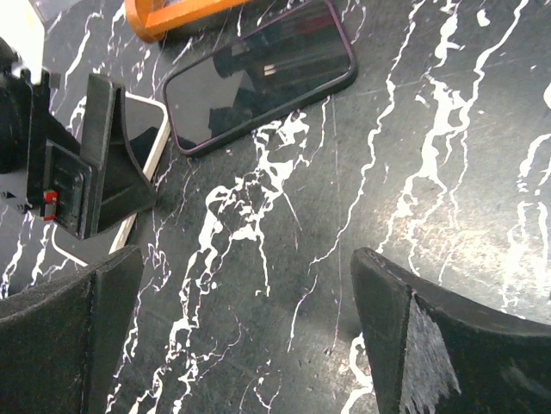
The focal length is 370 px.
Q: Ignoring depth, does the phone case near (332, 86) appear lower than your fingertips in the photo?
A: No.
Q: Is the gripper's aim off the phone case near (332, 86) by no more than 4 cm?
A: No.
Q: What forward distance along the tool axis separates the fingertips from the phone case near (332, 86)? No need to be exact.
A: 15 cm.
